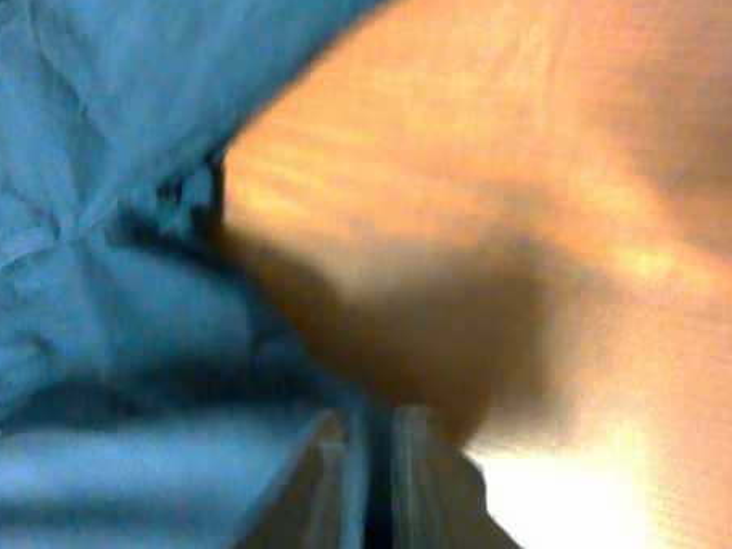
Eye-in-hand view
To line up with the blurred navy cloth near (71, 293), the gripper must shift left.
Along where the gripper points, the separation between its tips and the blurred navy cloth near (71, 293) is twenty-one centimetres.
